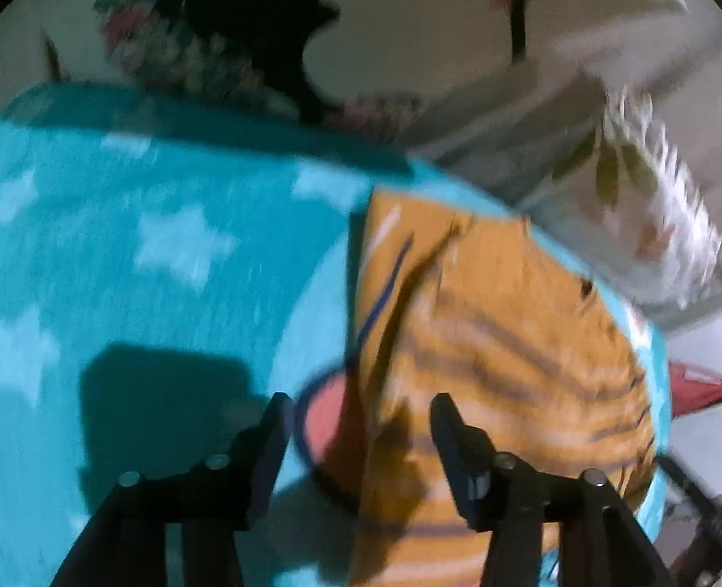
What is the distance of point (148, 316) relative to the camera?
0.133m

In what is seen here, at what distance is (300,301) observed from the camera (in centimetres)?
17.1

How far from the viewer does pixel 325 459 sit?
0.472 ft

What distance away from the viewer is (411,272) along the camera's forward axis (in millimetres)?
178

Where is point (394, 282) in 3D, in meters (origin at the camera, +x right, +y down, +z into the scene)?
(0.018, -0.006, 0.170)

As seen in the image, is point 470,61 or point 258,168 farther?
point 258,168

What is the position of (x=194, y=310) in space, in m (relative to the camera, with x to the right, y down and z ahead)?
(-0.084, 0.008, 0.144)

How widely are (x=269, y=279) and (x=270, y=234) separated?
2.9 cm

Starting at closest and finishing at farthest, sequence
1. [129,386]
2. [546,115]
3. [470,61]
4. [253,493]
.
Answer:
[253,493]
[129,386]
[470,61]
[546,115]

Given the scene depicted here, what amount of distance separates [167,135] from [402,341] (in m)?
0.206

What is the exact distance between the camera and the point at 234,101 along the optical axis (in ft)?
0.614

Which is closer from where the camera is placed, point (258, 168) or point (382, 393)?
point (382, 393)

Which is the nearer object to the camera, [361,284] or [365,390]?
[365,390]

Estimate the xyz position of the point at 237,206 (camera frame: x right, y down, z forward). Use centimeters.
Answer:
(-7.4, -5.3, 17.5)

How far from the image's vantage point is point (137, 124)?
0.163 meters

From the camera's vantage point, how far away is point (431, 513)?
0.387 feet

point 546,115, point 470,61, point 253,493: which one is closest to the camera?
point 253,493

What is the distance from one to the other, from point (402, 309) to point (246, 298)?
0.271 ft

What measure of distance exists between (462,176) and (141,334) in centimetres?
35.0

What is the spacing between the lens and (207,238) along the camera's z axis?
0.525ft

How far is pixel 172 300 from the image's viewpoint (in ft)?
0.462

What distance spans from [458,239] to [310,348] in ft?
0.400

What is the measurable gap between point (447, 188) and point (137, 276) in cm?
24.8
